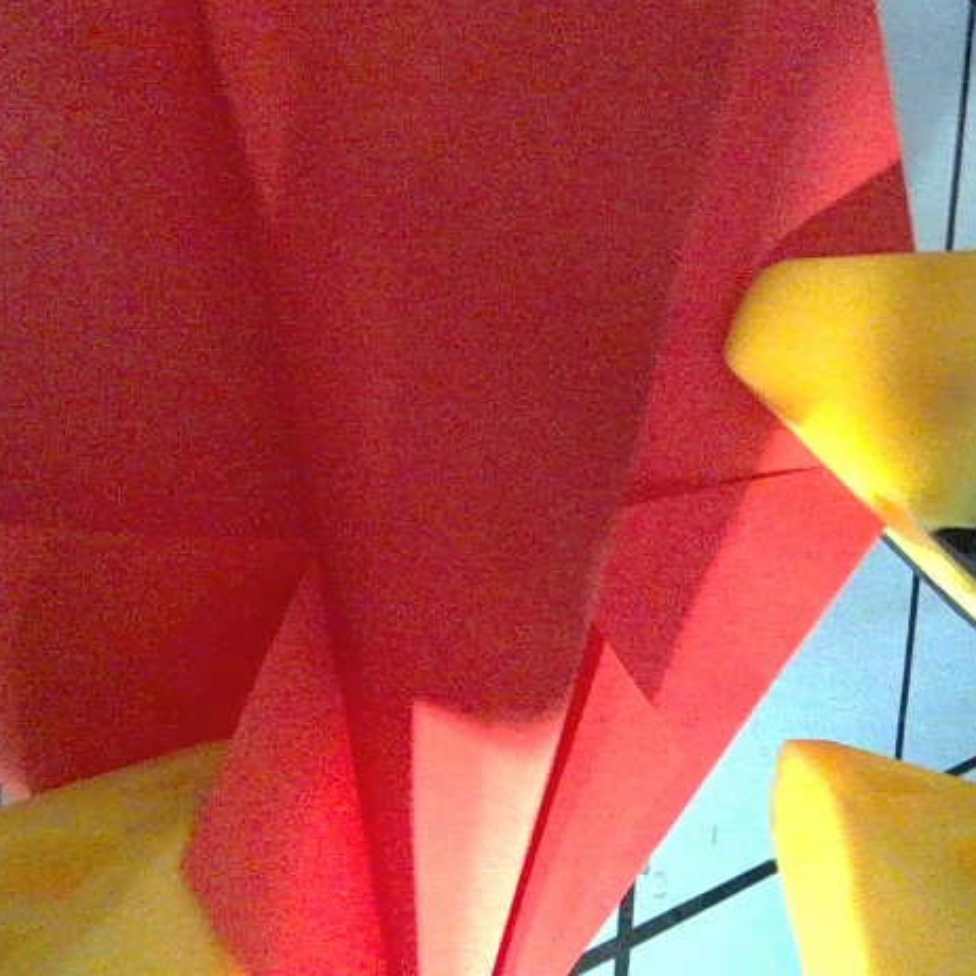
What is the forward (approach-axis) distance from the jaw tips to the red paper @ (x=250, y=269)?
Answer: That'd be 2.2cm.
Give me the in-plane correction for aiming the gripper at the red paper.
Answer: 3.0cm to the left and 5.2cm up in the gripper's frame.
